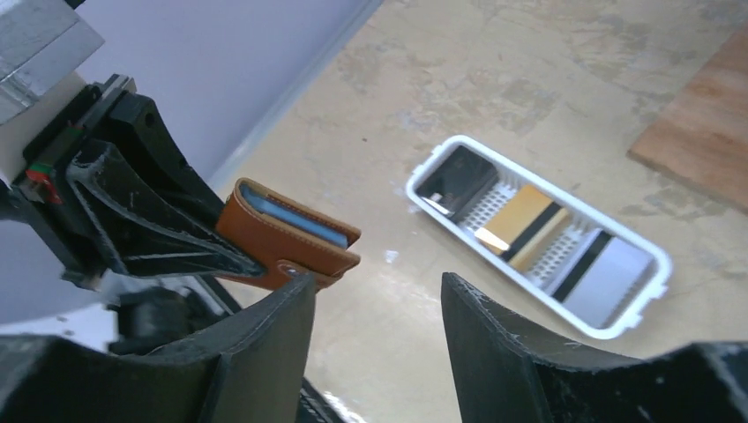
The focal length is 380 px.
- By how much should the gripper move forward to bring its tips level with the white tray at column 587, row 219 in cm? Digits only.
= 18.3
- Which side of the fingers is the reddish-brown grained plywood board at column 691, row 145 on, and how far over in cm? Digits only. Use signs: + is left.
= -33.6
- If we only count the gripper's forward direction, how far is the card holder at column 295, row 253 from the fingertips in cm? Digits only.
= 5.3
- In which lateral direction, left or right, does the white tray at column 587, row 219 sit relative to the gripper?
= right
